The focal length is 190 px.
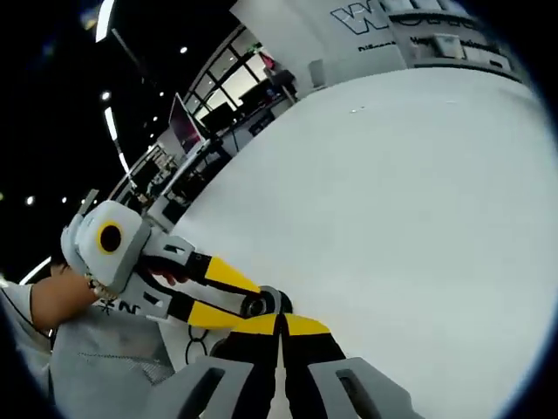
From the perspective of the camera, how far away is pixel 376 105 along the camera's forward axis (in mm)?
316

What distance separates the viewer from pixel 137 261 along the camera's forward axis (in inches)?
5.25

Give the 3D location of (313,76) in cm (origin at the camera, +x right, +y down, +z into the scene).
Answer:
(38.1, -172.7, 162.9)

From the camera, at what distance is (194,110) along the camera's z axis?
3603 millimetres

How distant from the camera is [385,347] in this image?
0.081 meters

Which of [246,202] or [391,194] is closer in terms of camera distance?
[391,194]

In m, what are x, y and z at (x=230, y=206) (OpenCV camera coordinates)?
(-0.098, -0.034, 0.349)

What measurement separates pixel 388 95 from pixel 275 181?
380 mm

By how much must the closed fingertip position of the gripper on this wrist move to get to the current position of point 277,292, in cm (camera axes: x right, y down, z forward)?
(-0.7, -0.9, 1.0)

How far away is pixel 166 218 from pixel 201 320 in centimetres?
369.2

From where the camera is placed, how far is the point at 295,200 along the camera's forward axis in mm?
238

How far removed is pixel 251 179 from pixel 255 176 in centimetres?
1.3

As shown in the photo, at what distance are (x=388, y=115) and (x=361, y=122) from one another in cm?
5.8

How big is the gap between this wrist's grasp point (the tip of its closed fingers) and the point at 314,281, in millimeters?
34

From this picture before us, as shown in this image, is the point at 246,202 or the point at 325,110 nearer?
the point at 246,202

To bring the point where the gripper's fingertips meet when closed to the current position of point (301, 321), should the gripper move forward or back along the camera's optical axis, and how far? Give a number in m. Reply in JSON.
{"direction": "back", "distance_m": 0.036}

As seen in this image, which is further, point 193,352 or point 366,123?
point 366,123

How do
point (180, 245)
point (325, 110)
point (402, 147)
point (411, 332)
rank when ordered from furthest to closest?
point (325, 110) → point (402, 147) → point (180, 245) → point (411, 332)

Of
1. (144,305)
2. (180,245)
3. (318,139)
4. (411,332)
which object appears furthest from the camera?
(318,139)

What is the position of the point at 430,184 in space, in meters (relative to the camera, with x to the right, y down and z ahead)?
(0.144, -0.038, 0.132)

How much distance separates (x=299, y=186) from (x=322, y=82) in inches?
82.91

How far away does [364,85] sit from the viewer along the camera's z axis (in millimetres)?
500

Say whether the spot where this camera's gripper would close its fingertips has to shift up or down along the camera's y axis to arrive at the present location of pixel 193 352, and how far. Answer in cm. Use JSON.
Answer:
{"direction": "down", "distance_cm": 8.7}

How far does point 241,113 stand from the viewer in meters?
2.253

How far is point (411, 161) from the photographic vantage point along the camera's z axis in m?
0.163

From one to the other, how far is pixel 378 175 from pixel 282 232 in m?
0.128

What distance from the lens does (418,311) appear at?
8.3cm
